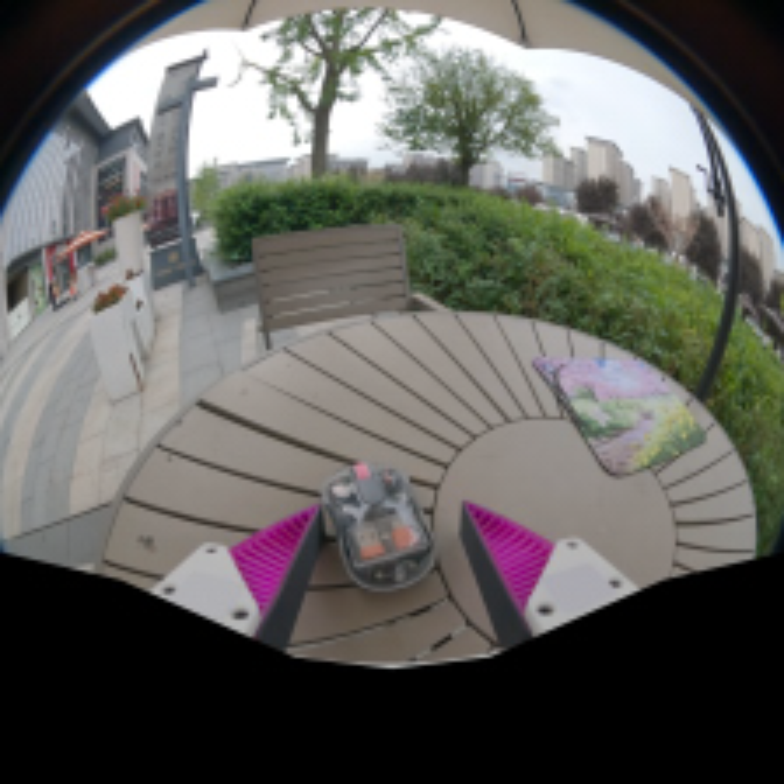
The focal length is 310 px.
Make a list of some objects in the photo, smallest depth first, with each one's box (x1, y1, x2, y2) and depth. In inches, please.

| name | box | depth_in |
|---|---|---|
| floral mouse pad | [532, 357, 707, 476] | 11.9 |
| brown slatted chair | [252, 224, 441, 350] | 34.8 |
| white planter | [126, 276, 154, 357] | 76.9 |
| green tree | [192, 161, 220, 220] | 126.9 |
| green tree | [574, 178, 620, 214] | 150.1 |
| green tree | [518, 186, 542, 206] | 191.5 |

